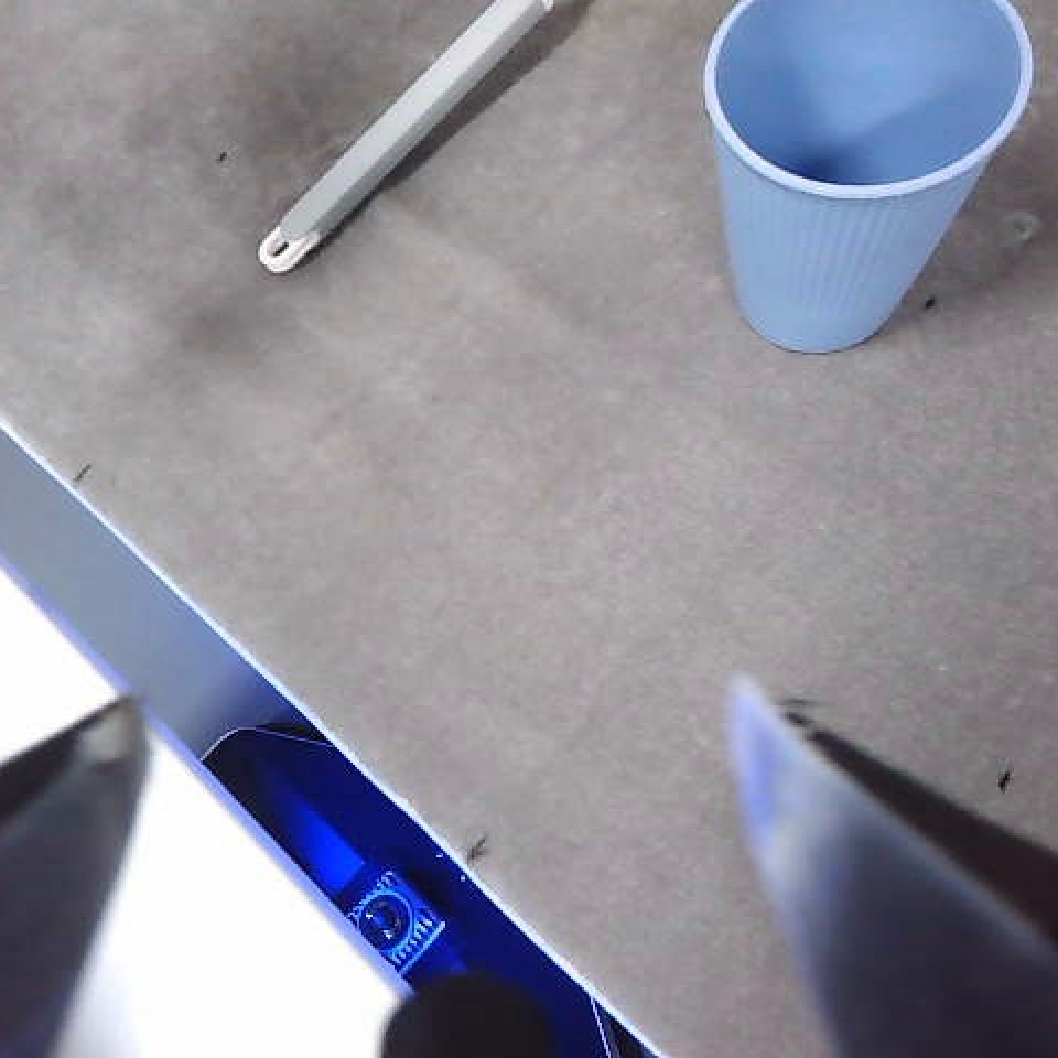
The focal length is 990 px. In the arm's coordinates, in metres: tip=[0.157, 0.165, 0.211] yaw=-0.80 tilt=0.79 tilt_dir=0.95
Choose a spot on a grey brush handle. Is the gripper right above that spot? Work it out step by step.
Grey brush handle: at (355, 166)
Spot straight below the gripper: (555, 855)
Gap right in the picture ≈ -0.073 m
Gap up in the picture ≈ 0.273 m
Picture right, in the arm's axes = (cos(yaw), sin(yaw)) = (cos(-0.80), sin(-0.80)) = (0.697, -0.717)
Picture up, in the arm's axes = (-sin(yaw), cos(yaw)) = (0.717, 0.697)
Move = gap right · picture right + gap up · picture up = -0.073 · (0.697, -0.717) + 0.273 · (0.717, 0.697) = (0.145, 0.243) m
Target = tip + move = (0.157, 0.165) + (0.145, 0.243) = (0.302, 0.408) m
Length of the move = √(0.145² + 0.243²) = 0.283 m
Lined up (within 0.02 m)? 0.283 ≥ 0.02, so no
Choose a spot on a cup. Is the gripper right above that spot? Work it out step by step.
Cup: at (860, 111)
Spot straight below the gripper: (555, 855)
Gap right in the picture ≈ 0.110 m
Gap up in the picture ≈ 0.222 m
Picture right, in the arm's axes = (cos(yaw), sin(yaw)) = (cos(-0.80), sin(-0.80)) = (0.697, -0.717)
Picture up, in the arm's axes = (-sin(yaw), cos(yaw)) = (0.717, 0.697)
Move = gap right · picture right + gap up · picture up = 0.110 · (0.697, -0.717) + 0.222 · (0.717, 0.697) = (0.236, 0.076) m
Target = tip + move = (0.157, 0.165) + (0.236, 0.076) = (0.393, 0.241) m
Length of the move = √(0.236² + 0.076²) = 0.248 m
Lined up (within 0.02 m)? 0.248 ≥ 0.02, so no
